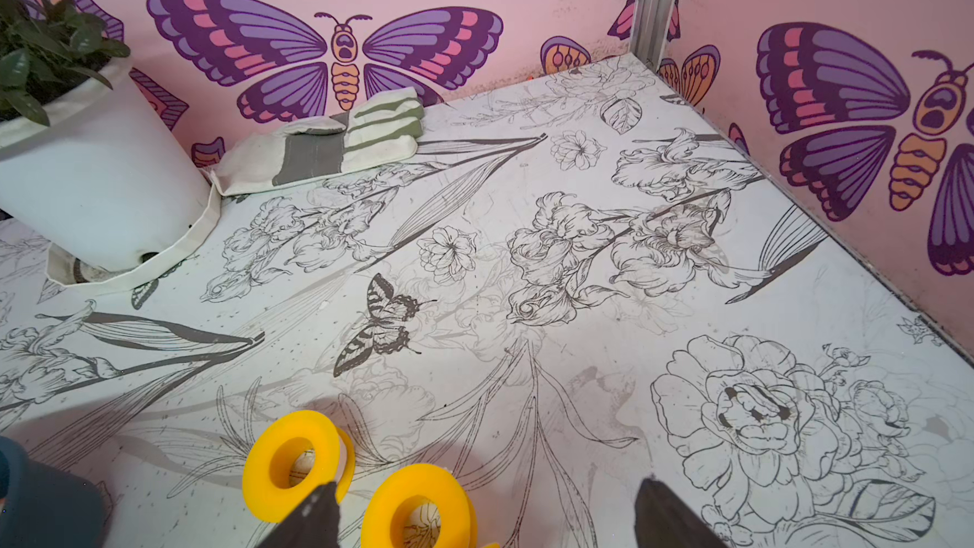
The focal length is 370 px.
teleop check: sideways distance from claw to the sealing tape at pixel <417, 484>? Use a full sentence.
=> Compared with the fingertips, the sealing tape at pixel <417, 484> sits off to the side by 4.0 centimetres to the left.
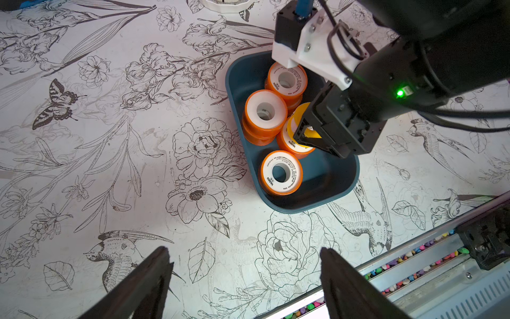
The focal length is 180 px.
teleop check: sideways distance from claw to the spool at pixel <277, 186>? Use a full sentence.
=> Compared with the fingertips, the spool at pixel <277, 186> sits off to the side by 4.8 centimetres to the right.
